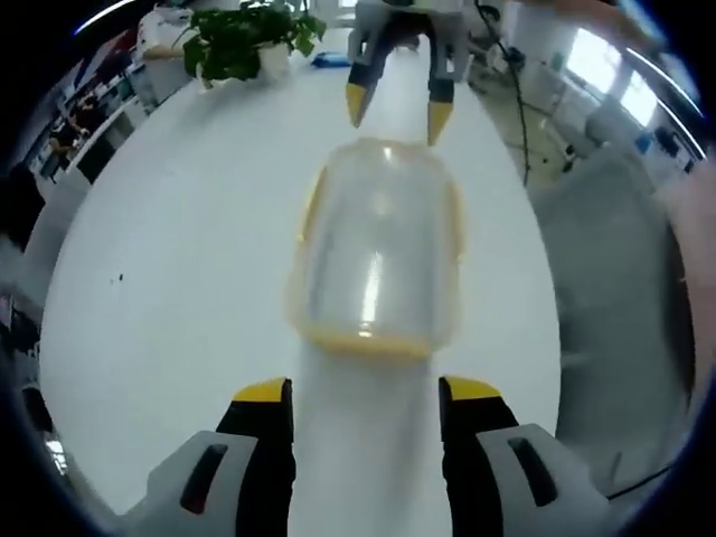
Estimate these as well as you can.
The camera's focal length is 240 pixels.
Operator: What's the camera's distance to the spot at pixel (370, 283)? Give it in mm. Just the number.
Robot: 222
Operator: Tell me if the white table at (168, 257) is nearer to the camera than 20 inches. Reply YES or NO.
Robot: YES.
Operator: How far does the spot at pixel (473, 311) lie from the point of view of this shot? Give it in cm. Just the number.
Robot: 21.1
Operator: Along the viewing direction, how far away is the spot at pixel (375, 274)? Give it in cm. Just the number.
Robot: 22.5
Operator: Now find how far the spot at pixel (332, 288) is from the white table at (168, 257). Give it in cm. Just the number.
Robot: 22.8
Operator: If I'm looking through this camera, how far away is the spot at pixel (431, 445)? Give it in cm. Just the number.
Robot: 15.8
